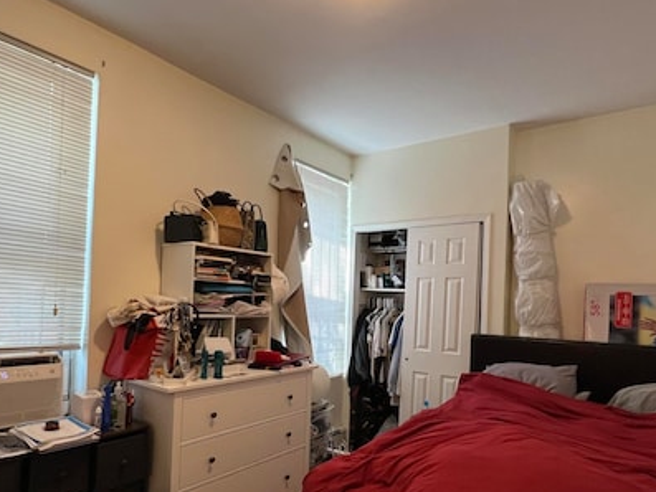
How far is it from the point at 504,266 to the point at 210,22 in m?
2.38

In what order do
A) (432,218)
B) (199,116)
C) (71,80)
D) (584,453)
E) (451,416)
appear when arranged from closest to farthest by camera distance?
(584,453)
(451,416)
(71,80)
(199,116)
(432,218)

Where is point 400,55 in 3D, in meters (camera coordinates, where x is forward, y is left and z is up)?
(2.49, -0.40, 1.00)

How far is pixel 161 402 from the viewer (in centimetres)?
204

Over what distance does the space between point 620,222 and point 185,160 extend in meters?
2.86

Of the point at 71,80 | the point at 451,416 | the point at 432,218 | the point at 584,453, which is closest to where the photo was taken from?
the point at 584,453

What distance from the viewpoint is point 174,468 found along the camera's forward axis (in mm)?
1944

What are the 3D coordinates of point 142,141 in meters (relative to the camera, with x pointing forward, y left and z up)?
(2.58, 1.02, 0.56)

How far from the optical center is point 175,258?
2534mm

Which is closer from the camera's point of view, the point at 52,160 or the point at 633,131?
the point at 52,160

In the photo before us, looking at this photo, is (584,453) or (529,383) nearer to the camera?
(584,453)

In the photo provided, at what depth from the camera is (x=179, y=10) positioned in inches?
89.0

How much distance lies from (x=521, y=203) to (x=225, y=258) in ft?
6.83

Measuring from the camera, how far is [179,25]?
2377 millimetres

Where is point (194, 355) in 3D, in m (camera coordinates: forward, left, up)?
(2.45, 0.75, -0.63)

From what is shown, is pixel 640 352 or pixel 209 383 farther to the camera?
pixel 640 352

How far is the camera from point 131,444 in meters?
1.92

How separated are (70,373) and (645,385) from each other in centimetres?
310

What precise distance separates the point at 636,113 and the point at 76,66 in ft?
11.0

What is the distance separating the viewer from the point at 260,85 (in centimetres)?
293

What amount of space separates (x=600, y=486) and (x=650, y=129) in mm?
2693

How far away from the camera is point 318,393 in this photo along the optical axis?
317 centimetres

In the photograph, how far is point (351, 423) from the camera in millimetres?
3759
